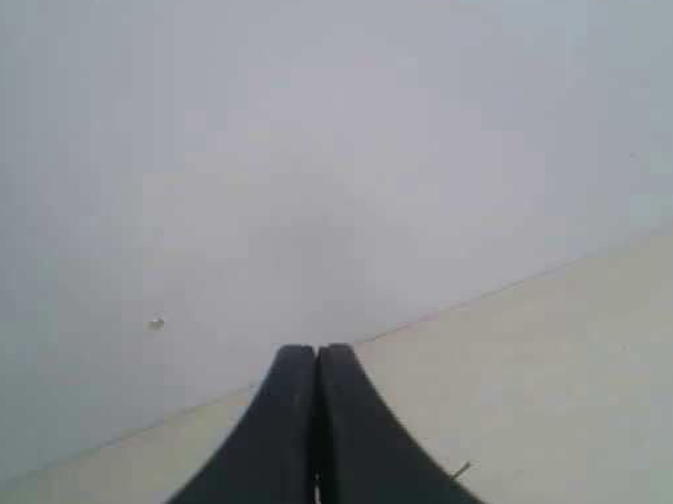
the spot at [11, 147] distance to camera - 26.4in.
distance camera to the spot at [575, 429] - 18.4in.
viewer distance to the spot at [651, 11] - 23.1in.
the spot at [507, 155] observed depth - 25.5in.
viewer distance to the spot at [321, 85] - 24.7in.
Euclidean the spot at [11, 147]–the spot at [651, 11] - 25.0in.
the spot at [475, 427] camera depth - 20.4in.
